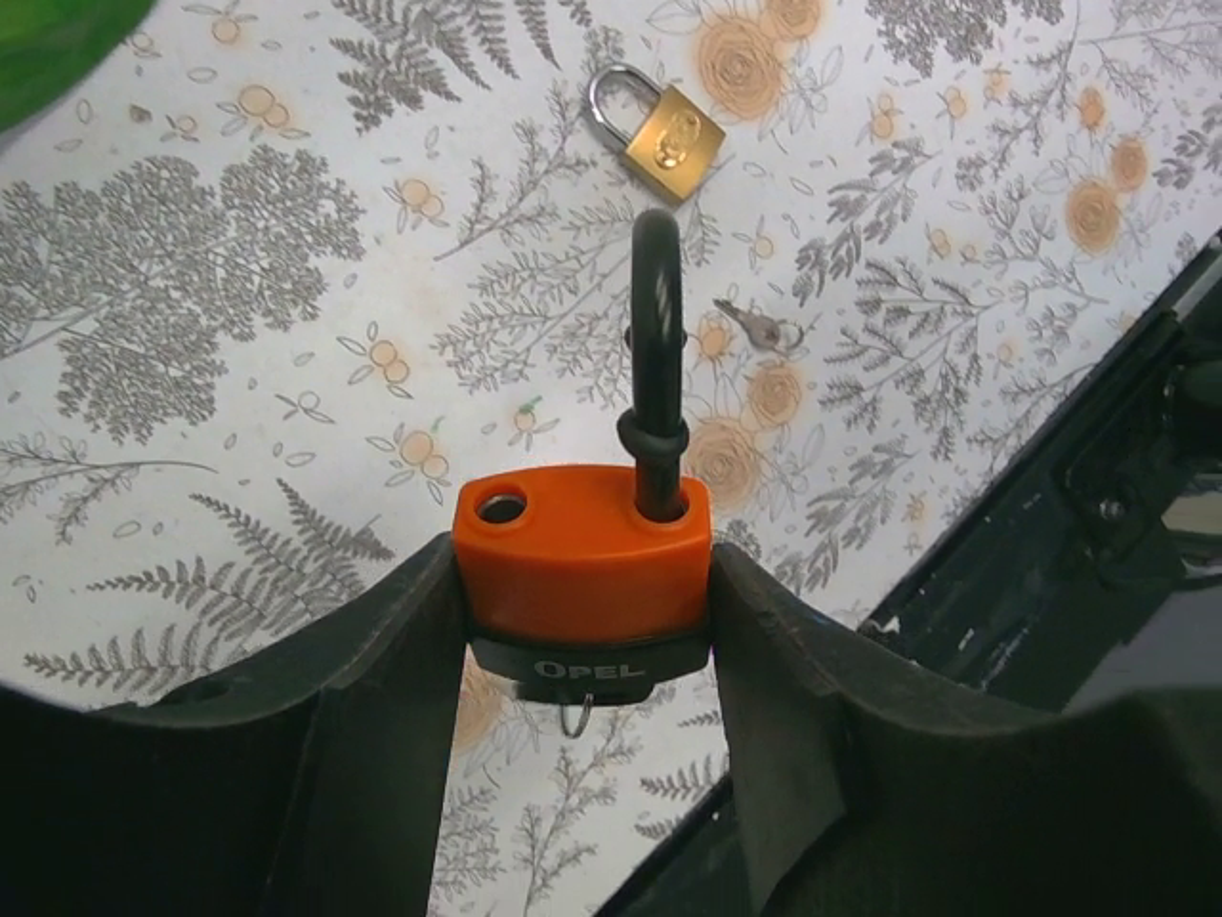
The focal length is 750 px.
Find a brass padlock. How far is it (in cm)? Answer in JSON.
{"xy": [673, 151], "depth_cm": 30.0}
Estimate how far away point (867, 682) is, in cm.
7.9
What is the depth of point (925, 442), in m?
0.36
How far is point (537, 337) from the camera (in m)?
0.29
